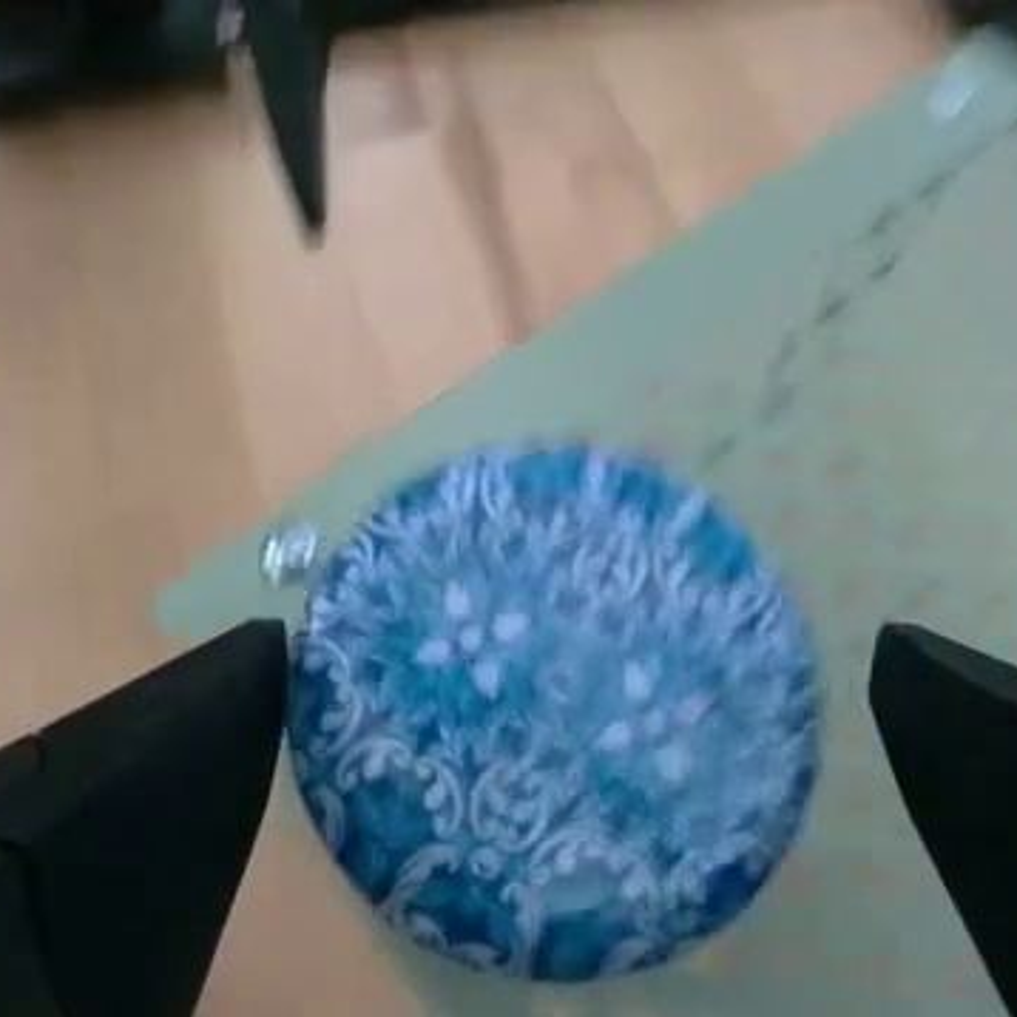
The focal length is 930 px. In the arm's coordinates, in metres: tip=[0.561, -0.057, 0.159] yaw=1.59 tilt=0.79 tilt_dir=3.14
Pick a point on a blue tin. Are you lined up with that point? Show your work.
Blue tin: pixel (552, 711)
Going straight down, the gripper lands at: (595, 668)
Gap right in the image ≈ -0.005 m
Gap up in the image ≈ -0.008 m
Image right, in the arm's axes = (cos(yaw), sin(yaw)) = (cos(1.59), sin(1.59)) = (-0.019, 1.000)
Image up, in the arm's axes = (-sin(yaw), cos(yaw)) = (-1.000, -0.019)
Move = gap right · image right + gap up · image up = -0.005 · (-0.019, 1.000) + (-0.008) · (-1.000, -0.019) = (0.008, -0.005) m
New position = tip + move = (0.561, -0.057) + (0.008, -0.005) = (0.569, -0.062) m
Distance to move = √(0.008² + (-0.005)²) = 0.009 m
Lined up (within 0.02 m)? 0.009 < 0.02, so yes
